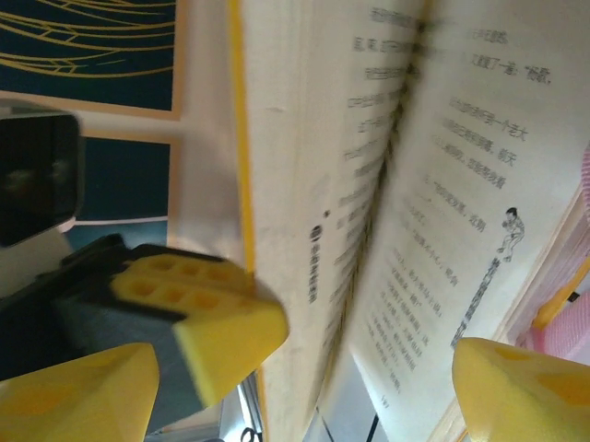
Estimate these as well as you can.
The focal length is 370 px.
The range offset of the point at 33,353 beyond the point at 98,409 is 5 centimetres.
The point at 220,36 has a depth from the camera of 45 centimetres.
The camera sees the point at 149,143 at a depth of 47 centimetres.
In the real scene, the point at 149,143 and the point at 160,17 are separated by 15 centimetres, point to point.
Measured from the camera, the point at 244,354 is 13 centimetres away.
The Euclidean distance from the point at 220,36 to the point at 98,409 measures 46 centimetres.
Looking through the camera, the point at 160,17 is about 42 centimetres away.
